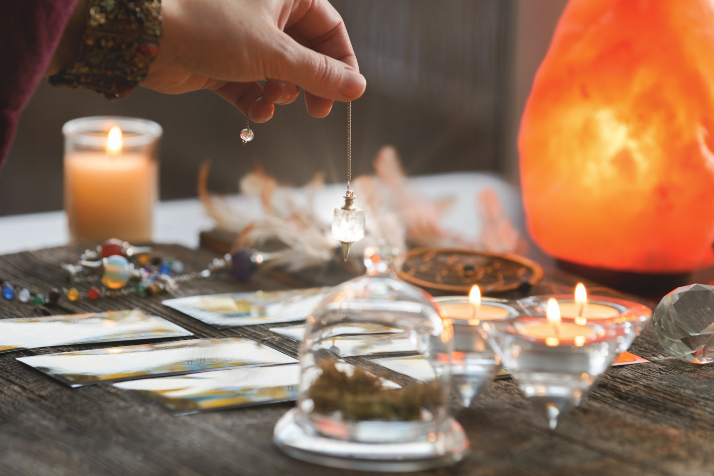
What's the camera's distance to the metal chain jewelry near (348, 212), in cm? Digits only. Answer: 49.1
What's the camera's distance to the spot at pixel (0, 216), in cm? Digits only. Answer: 108.9
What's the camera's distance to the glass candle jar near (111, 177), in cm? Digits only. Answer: 82.6
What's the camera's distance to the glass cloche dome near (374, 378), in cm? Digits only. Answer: 46.0
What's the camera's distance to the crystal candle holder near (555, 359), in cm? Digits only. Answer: 44.8
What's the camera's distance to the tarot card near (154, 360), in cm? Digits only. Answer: 53.6
